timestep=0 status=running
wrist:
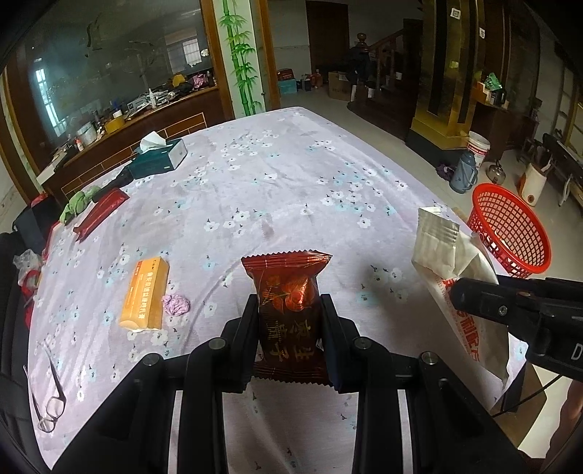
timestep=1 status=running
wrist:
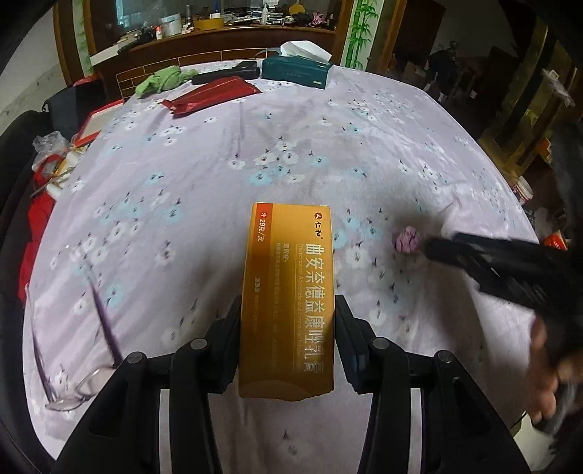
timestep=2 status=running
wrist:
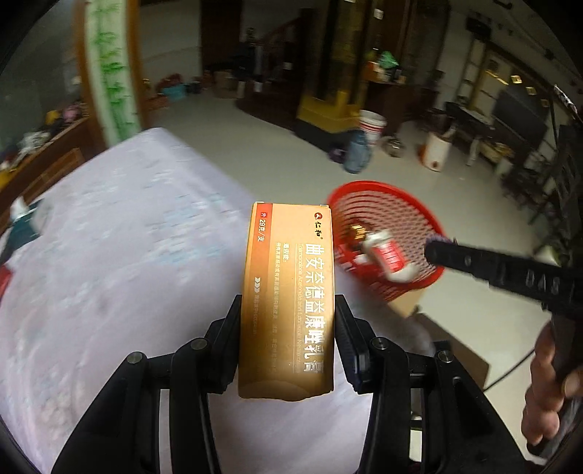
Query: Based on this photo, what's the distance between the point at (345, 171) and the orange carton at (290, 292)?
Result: approx. 1.861 m
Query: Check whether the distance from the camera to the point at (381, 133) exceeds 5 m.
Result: no
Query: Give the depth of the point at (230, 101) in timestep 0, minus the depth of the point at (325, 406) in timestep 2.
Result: 0.779 m
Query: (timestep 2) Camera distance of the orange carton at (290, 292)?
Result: approx. 0.107 m
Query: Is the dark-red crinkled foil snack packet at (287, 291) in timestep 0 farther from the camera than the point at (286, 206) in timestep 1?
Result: no
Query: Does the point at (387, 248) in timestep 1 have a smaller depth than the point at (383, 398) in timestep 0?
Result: no
